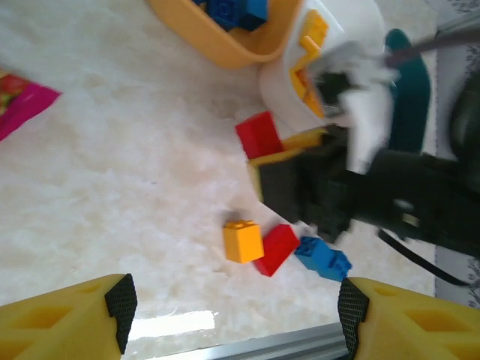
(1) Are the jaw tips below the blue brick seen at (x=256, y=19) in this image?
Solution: Yes.
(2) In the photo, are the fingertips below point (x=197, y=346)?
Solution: No.
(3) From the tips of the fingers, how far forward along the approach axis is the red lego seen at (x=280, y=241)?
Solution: 0.229 meters.
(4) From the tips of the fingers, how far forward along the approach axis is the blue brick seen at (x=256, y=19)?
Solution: 0.331 meters.
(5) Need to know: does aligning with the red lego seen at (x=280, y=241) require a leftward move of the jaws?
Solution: No.
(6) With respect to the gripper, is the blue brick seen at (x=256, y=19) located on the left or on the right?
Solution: Right.
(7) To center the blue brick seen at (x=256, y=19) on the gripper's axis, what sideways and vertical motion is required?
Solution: Right: 0.022 meters, up: 0.094 meters.
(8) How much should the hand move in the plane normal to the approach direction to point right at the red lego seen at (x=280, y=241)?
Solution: Right: 0.054 meters, down: 0.156 meters.
